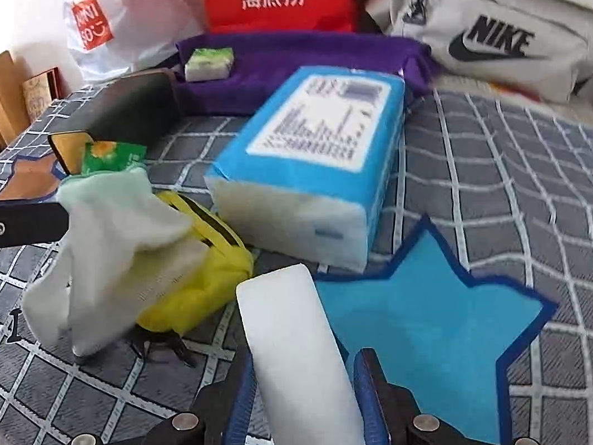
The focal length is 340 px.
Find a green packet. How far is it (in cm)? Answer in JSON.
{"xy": [102, 156], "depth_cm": 22.4}
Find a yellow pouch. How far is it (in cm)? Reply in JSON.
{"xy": [179, 312], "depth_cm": 14.9}
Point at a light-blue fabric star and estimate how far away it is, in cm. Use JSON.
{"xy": [445, 332], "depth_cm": 16.3}
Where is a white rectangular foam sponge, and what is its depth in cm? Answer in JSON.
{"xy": [315, 422], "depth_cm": 9.7}
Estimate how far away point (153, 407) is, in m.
0.15
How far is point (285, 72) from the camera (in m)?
0.37
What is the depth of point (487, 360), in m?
0.15
